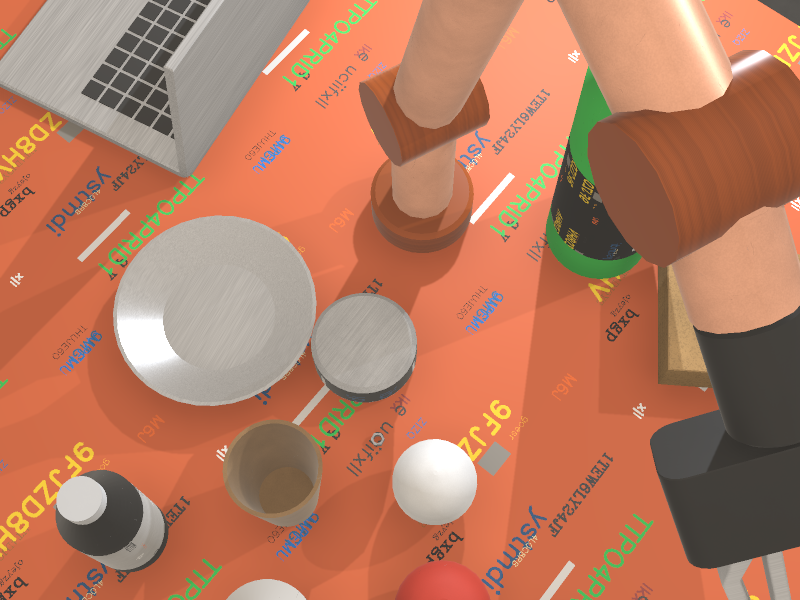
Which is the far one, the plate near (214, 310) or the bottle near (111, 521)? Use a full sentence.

Of the plate near (214, 310) and the bottle near (111, 521), the camera is farther from the plate.

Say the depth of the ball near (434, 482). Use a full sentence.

The camera's distance to the ball near (434, 482) comes out to 82.0 cm.

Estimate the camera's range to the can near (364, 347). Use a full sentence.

The can near (364, 347) appears at a camera distance of 88.8 cm.

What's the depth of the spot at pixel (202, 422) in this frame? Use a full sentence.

In this image, the depth of the spot at pixel (202, 422) is roughly 90.4 cm.

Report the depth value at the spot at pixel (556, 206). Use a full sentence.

Seen from the camera, the spot at pixel (556, 206) lies at a depth of 89.6 cm.

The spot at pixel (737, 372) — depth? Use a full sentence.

From the viewpoint of this photo, the spot at pixel (737, 372) is 47.9 cm away.

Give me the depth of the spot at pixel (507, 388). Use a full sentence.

The distance between the lens and the spot at pixel (507, 388) is 91.1 cm.

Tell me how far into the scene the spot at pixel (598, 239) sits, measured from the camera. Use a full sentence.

The camera sees the spot at pixel (598, 239) at a depth of 87.4 cm.

